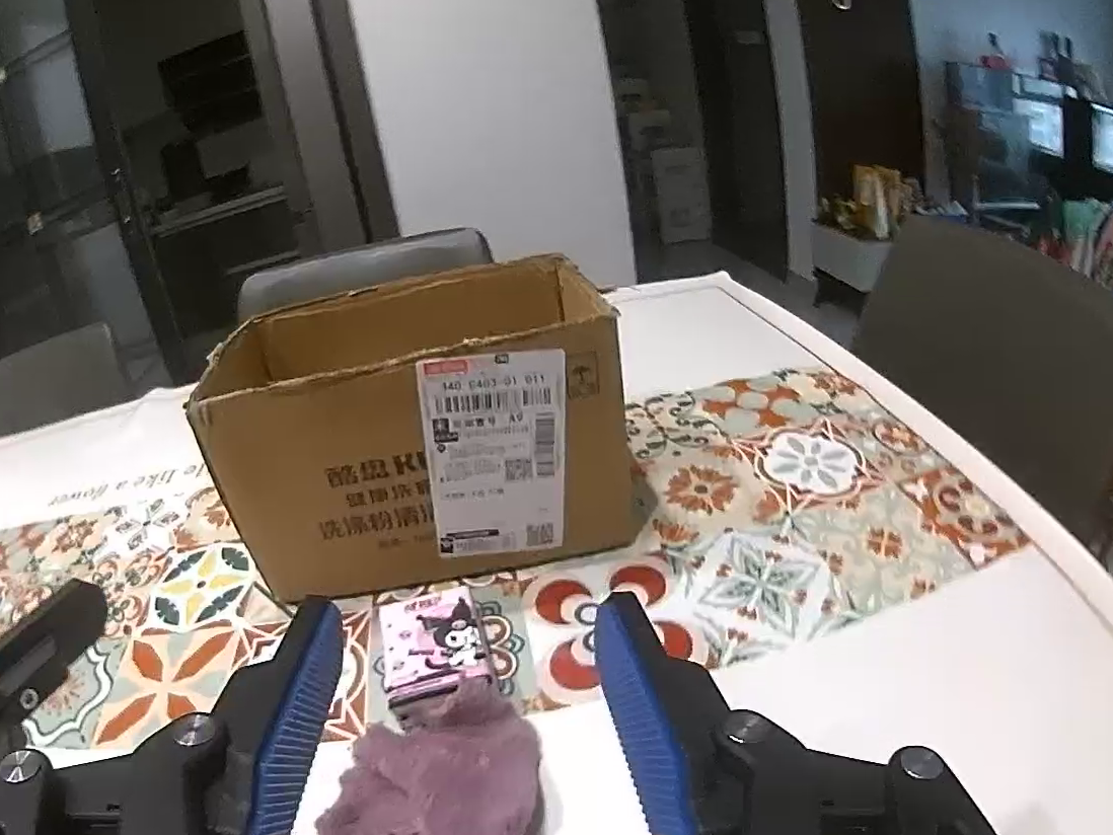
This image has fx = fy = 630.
Pretend the robot grabs the cardboard box at (318,410) and brings it to the label. Does the gripper carry it left or right in the frame? Format: JSON
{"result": "right"}
Would getting the cardboard box at (318,410) to the purple fluffy towel at (437,804) involve moving it closer to the camera or farther from the camera? Format: JSON
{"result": "closer"}
Would the gripper, opening to 0.043 meters, be wide enough for the label? Format: JSON
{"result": false}
In the camera's frame, what displacement brings the label at (494,410) to where the purple fluffy towel at (437,804) is? Give left/right, up/down and forward/back. Measure in m. Count right and up and forward as positive. Format: JSON
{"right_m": -0.025, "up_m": -0.153, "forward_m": -0.106}
The cardboard box at (318,410) remains still. In the picture, must the purple fluffy towel at (437,804) travel down or up to get to it? Format: JSON
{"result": "up"}
